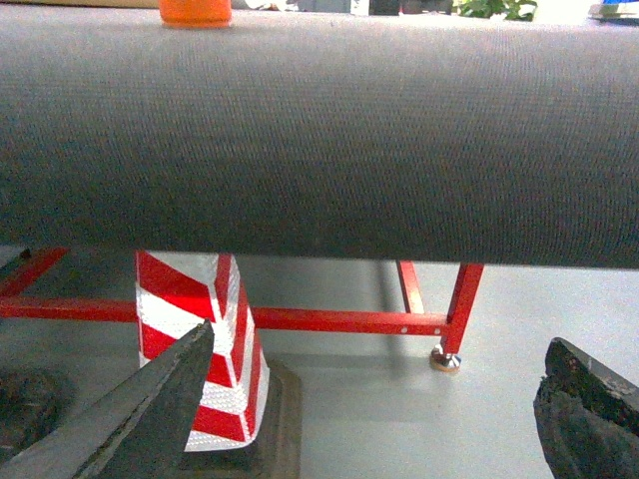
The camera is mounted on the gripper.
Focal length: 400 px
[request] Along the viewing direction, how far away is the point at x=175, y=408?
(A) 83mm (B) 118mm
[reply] A
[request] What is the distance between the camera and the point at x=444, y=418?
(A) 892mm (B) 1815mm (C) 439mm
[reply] A
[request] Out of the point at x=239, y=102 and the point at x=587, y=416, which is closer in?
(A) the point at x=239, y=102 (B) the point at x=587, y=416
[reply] B
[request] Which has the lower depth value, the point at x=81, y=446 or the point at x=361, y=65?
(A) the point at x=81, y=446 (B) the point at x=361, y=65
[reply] A
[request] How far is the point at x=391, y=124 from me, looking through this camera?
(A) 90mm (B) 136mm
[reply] B
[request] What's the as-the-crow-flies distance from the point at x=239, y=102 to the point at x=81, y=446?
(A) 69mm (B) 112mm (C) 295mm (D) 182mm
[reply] B
